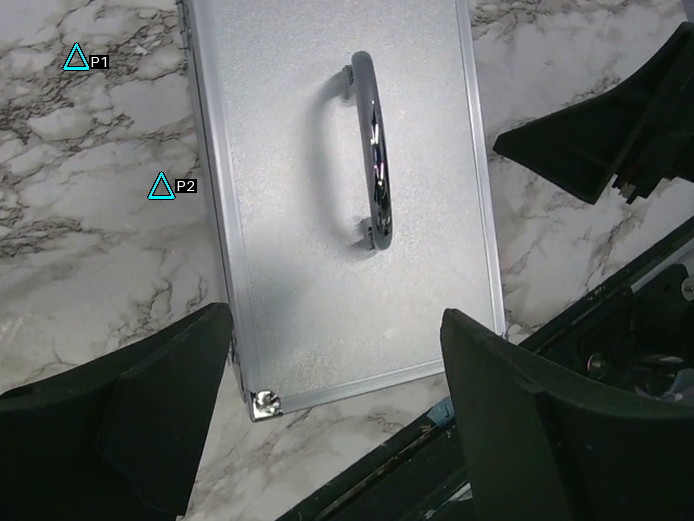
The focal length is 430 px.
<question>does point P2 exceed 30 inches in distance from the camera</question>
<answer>No.</answer>
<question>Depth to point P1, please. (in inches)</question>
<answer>Around 12.5 inches.</answer>
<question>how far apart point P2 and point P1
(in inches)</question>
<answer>Around 4.4 inches.</answer>
